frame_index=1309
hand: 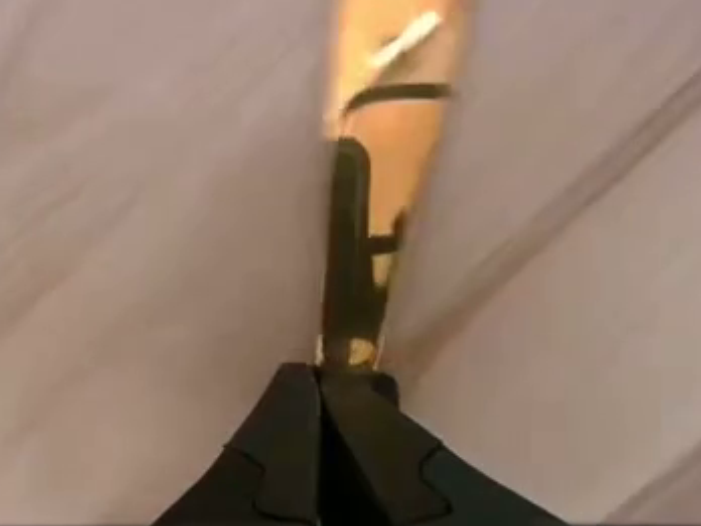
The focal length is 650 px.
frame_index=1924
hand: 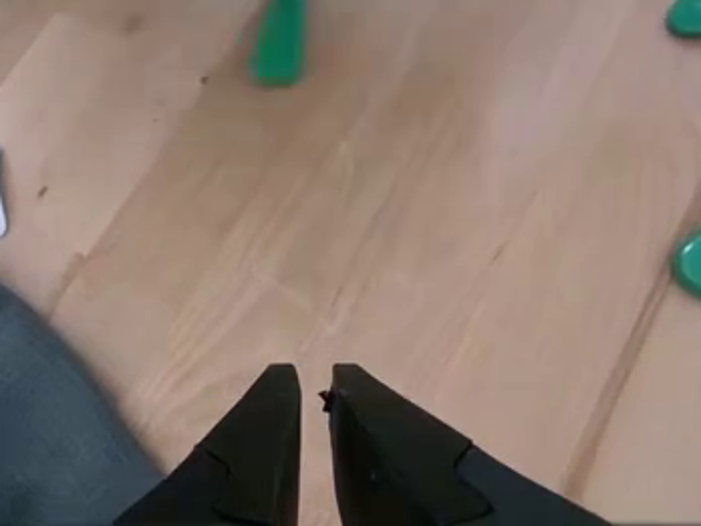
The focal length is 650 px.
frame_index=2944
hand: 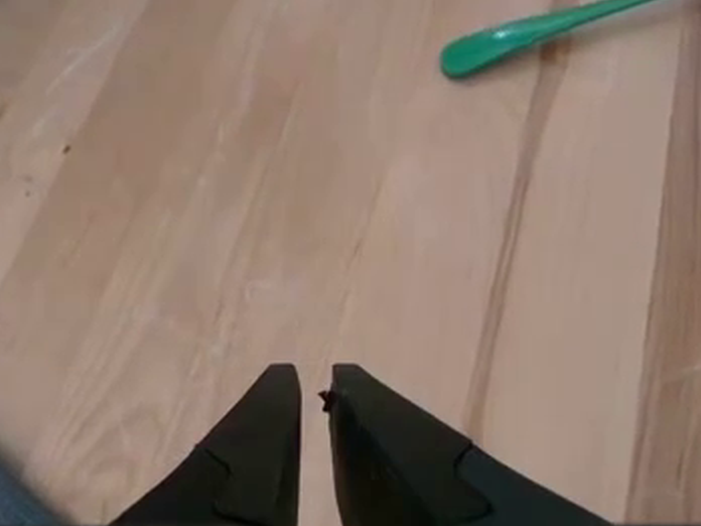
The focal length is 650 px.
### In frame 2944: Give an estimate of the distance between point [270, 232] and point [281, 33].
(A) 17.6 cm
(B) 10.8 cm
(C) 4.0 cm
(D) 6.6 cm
B

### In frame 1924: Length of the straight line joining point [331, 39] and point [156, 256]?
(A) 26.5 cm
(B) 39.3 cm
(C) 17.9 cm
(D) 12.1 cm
D

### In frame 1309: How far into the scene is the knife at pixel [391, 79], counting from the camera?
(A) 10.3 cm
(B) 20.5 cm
A

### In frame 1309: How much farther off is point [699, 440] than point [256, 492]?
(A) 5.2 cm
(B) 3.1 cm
A

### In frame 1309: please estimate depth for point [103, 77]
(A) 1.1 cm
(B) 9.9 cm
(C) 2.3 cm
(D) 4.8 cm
B

